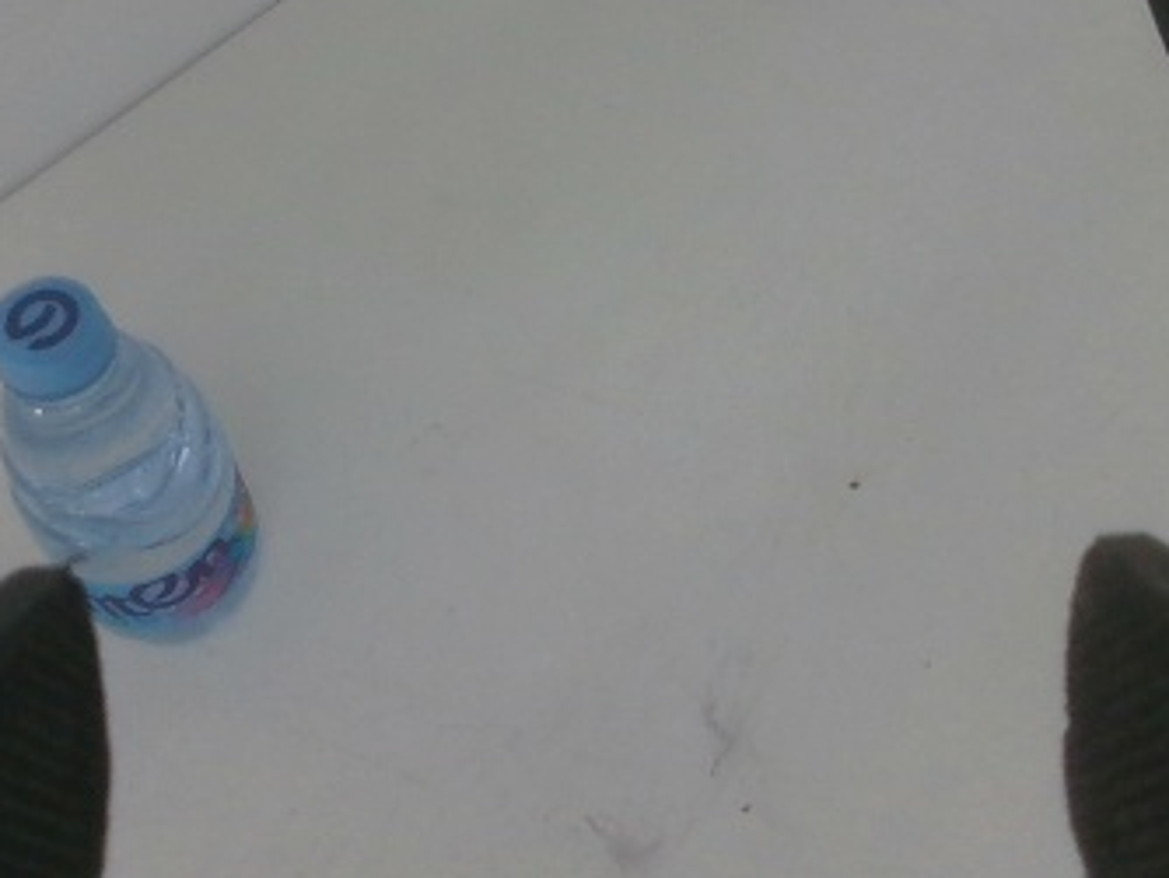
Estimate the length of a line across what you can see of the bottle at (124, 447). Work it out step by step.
Real span ≈ 6.2 cm
Edge pixels: (22, 516), (196, 400)
Span in the image = √((196 - 22)² + (516 - 400)²) = 209 px
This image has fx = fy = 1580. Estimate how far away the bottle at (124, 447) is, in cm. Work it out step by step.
Distance = focal length × real span / span in the image = 1580 × 6.2 / 209 = 46.9 cm
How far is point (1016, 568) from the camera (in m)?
0.554
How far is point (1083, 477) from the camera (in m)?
0.573
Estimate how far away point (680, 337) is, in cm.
61.6
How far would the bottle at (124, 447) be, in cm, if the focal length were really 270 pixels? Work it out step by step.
Distance = focal length × real span / span in the image = 270 × 6.2 / 209 = 8.0 cm
